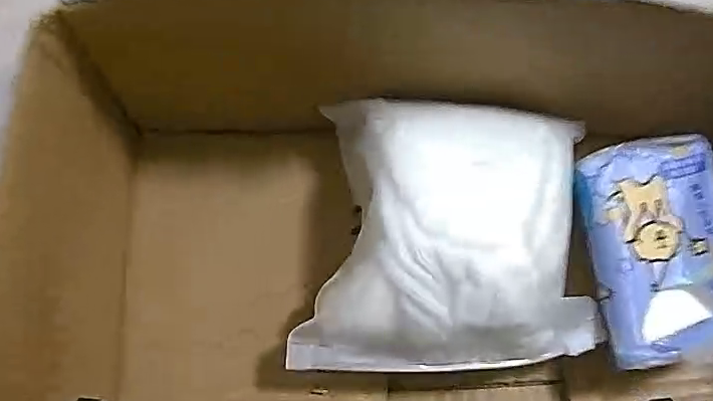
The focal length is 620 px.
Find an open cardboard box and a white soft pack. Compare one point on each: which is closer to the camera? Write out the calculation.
Open cardboard box: at (46, 305), depth ≈ 19.0 cm
White soft pack: at (458, 232), depth ≈ 21.7 cm
Compare the depths: 19.0 < 21.7
Closer to the camera: open cardboard box
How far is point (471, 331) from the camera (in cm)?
21.9
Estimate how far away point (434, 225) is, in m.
0.22
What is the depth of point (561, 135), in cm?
24.7
